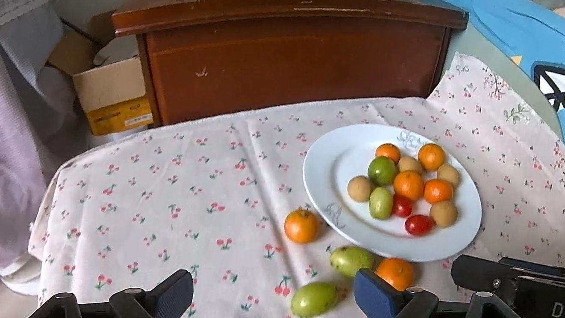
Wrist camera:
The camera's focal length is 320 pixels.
Q: narrower than 0.06 m, the smaller orange @ <301, 225>?
A: yes
Q: Length of the green fruit @ <315, 298> (longest side)?
A: 0.036 m
Q: need distance the green fruit @ <315, 298> to the smaller orange @ <301, 225>
A: 0.070 m
Q: Compare the depth of the green fruit @ <315, 298> and the smaller orange @ <301, 225>. Which is farther?
A: the smaller orange
